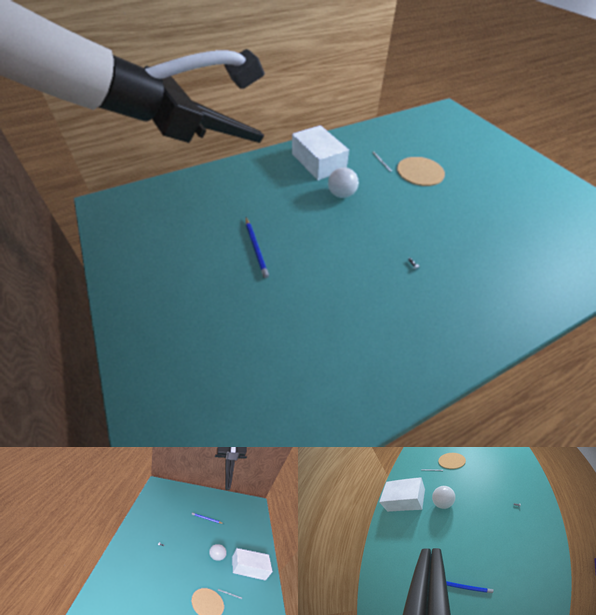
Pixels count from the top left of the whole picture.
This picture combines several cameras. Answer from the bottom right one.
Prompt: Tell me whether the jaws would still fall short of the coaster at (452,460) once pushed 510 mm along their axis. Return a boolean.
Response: False

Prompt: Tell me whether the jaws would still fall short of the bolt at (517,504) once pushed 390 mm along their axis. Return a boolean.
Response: False

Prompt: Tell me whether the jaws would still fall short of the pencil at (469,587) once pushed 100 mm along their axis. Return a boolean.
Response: False

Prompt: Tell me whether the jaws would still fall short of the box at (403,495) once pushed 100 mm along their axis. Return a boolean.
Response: True

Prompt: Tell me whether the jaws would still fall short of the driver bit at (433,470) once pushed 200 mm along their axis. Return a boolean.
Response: True

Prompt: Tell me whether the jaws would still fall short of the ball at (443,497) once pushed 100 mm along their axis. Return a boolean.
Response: True

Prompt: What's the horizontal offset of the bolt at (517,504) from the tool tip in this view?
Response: Estimate: 214 mm to the right.

